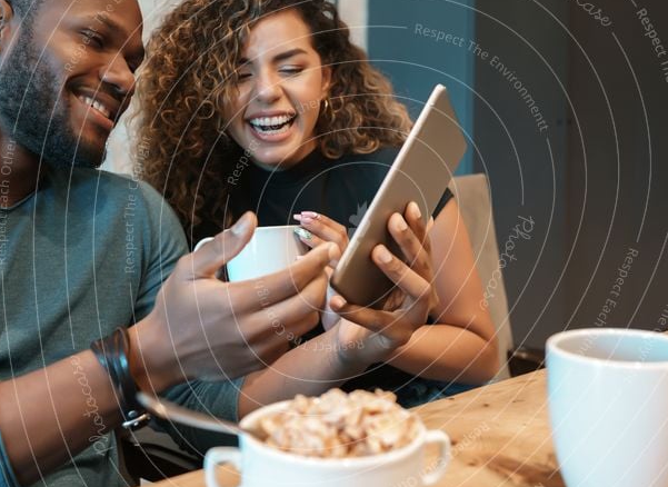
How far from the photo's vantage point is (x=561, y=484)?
301 mm

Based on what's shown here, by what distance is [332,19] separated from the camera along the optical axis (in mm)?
631

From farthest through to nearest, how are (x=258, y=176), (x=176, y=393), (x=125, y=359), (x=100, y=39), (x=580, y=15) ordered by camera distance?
(x=580, y=15)
(x=258, y=176)
(x=176, y=393)
(x=100, y=39)
(x=125, y=359)

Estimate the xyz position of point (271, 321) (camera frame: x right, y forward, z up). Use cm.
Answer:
(-3, 39, -4)

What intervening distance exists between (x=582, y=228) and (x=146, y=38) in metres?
0.82

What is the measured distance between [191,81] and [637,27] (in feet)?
2.74

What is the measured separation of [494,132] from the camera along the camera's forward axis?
3.43ft

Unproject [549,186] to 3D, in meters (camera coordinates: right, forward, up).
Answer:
(0.31, 1.12, 0.08)

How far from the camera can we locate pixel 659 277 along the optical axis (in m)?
1.24

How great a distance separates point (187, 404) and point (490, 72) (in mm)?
622

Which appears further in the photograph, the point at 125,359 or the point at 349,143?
the point at 349,143

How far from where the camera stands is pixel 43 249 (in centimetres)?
49

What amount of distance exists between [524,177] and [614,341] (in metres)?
0.85

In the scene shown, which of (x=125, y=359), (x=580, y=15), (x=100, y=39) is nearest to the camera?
(x=125, y=359)

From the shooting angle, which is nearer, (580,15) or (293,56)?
(293,56)

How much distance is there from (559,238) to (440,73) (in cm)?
38

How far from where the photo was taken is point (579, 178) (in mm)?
1127

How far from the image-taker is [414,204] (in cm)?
42

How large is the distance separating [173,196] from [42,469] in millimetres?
271

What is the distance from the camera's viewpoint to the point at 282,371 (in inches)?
20.3

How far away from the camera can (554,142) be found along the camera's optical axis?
1.13 meters

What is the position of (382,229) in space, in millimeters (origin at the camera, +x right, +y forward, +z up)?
(26, 416, 7)

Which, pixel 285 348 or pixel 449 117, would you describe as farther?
pixel 285 348
